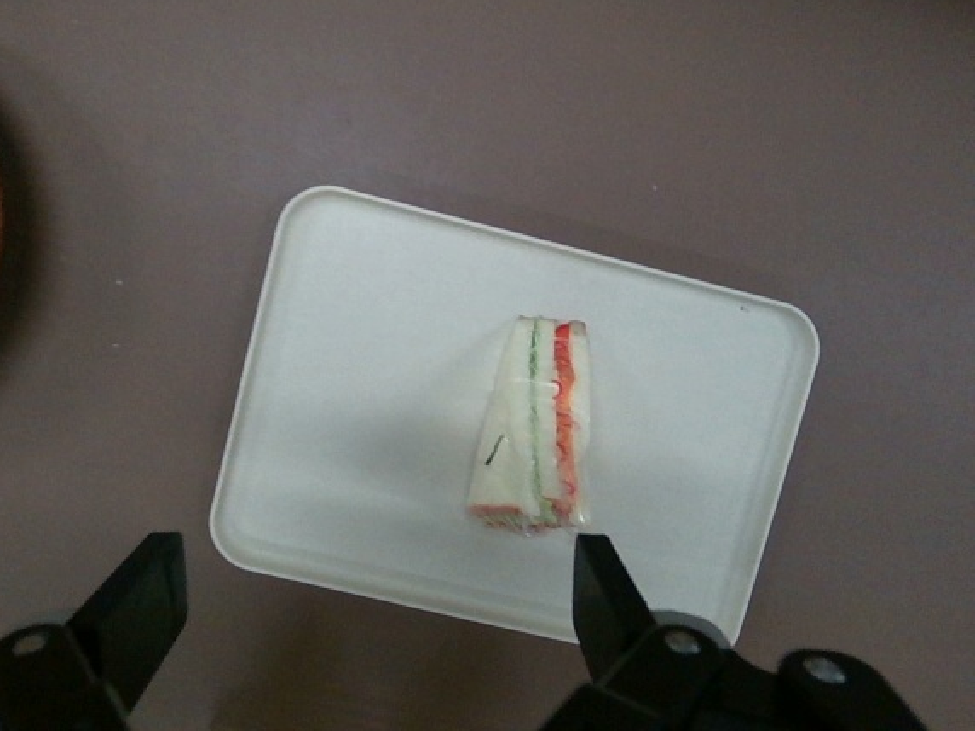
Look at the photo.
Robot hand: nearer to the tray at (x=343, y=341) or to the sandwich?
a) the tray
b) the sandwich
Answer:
b)
